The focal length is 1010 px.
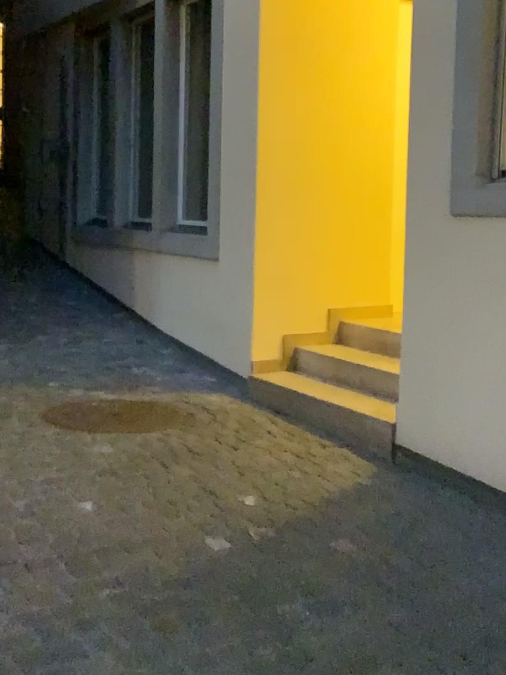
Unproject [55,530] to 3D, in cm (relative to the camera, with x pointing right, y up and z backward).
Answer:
(-66, -64, -348)

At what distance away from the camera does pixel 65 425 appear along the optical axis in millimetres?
4710

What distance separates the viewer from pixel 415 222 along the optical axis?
4.26 m

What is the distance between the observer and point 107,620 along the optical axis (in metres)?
2.92

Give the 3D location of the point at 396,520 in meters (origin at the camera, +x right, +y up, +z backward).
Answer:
(0.53, -0.68, -3.79)

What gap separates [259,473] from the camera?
13.9 feet

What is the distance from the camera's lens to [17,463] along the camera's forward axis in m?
4.12

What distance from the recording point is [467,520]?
12.5ft

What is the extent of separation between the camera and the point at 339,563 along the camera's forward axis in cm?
339

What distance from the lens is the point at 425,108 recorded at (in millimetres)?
4088

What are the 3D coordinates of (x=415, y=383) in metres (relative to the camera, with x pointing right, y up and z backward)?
(0.72, -0.20, -4.45)

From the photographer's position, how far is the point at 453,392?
4.19m
